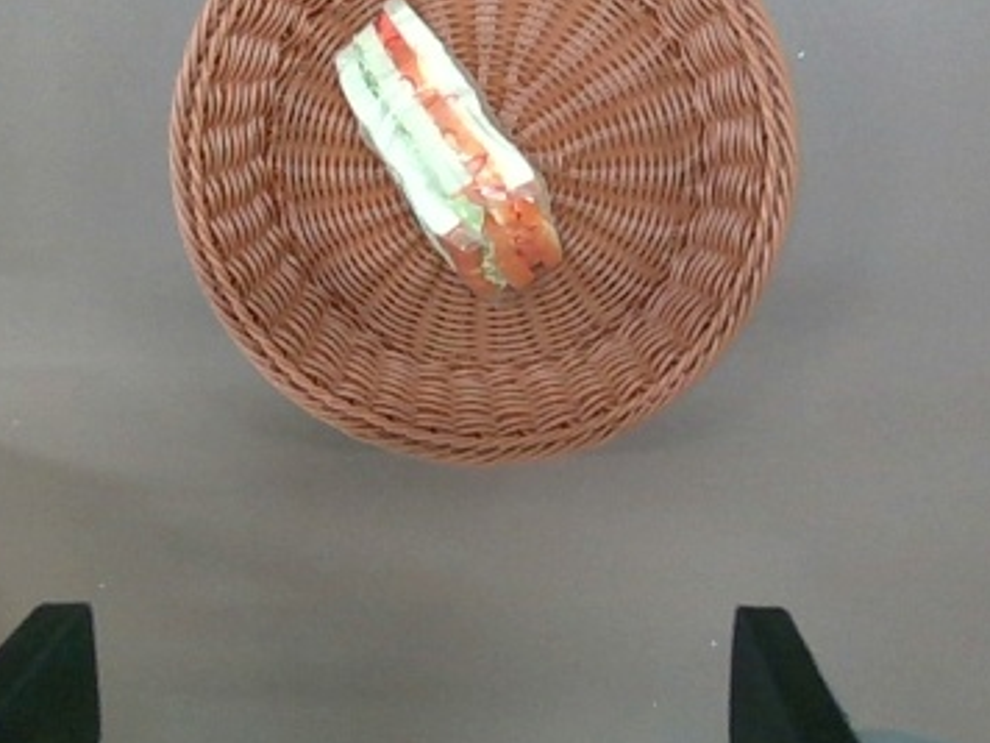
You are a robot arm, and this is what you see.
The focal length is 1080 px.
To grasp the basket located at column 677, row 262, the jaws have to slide right.
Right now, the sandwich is 305 millimetres from the gripper tips.
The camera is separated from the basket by 546 millimetres.
